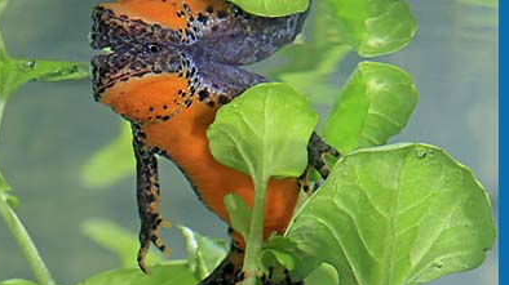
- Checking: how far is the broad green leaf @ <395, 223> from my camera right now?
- 6 in
